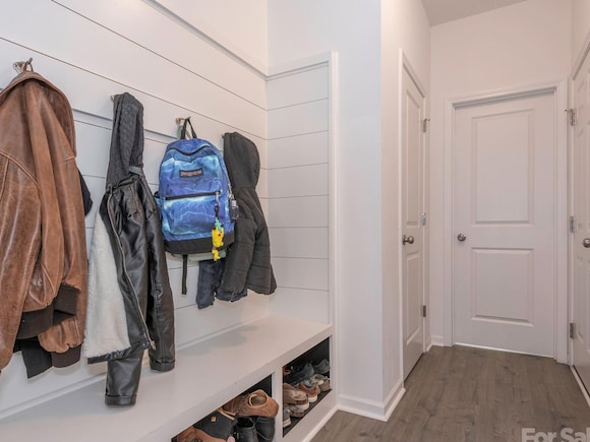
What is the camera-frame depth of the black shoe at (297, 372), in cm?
188.7
